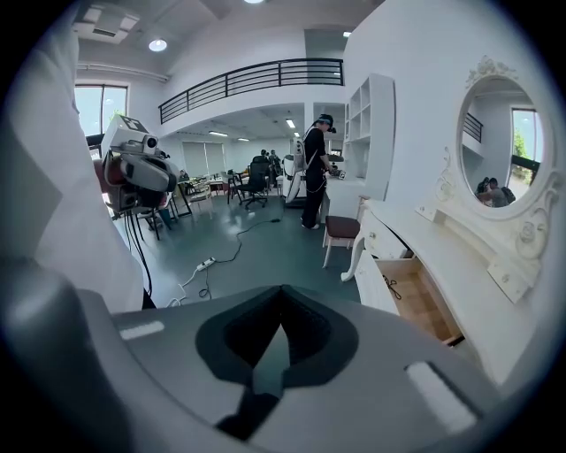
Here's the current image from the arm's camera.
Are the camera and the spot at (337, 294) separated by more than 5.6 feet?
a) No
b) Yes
a) No
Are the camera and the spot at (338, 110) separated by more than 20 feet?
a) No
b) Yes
a) No
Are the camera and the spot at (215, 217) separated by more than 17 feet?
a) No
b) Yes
a) No
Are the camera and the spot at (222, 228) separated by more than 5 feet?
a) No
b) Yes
b) Yes
